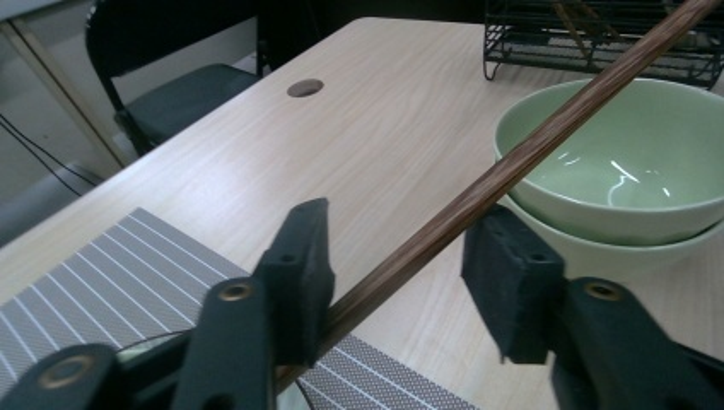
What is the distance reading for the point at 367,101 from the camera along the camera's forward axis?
17.29 inches

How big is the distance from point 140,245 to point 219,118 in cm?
20.4

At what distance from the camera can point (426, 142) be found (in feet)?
1.196

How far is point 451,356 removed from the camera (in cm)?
21.5

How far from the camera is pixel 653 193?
0.229 metres

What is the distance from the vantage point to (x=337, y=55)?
552 millimetres

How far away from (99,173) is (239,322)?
163.5 cm

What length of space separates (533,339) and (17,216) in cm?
173.8

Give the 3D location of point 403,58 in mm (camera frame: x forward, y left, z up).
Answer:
(508, -57, 200)

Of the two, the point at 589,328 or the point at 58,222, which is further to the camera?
the point at 58,222

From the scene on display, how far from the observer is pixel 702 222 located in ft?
0.543

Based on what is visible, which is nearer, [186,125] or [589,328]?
[589,328]

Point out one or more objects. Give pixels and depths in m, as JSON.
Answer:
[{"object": "chopstick", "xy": [513, 168], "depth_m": 0.090}]

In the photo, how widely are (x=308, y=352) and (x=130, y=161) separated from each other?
1668mm

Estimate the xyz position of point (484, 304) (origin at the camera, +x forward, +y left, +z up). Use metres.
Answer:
(0.088, -0.029, -0.024)

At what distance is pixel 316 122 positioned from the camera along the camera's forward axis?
0.423 metres

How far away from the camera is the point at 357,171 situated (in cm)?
34.9

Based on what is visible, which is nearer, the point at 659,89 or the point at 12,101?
the point at 659,89
